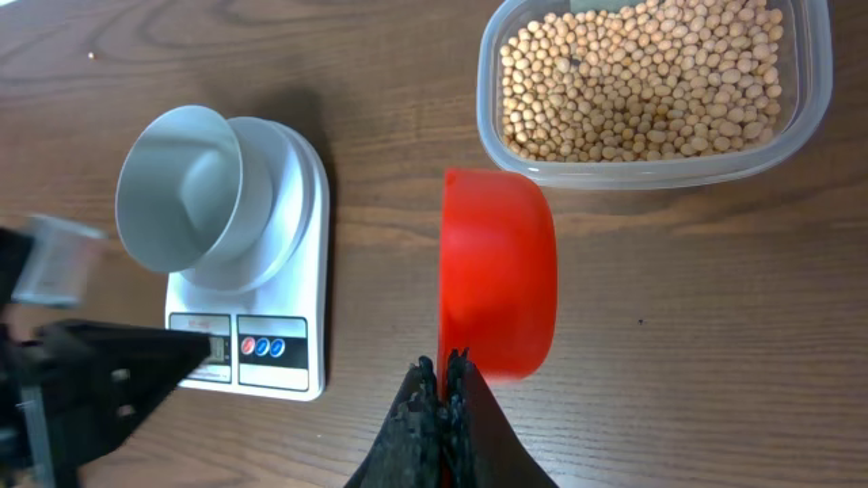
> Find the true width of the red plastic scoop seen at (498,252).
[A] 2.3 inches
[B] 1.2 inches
B
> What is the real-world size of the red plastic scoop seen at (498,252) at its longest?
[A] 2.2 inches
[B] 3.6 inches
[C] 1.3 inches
A
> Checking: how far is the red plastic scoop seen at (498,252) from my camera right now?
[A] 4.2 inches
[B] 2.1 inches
A
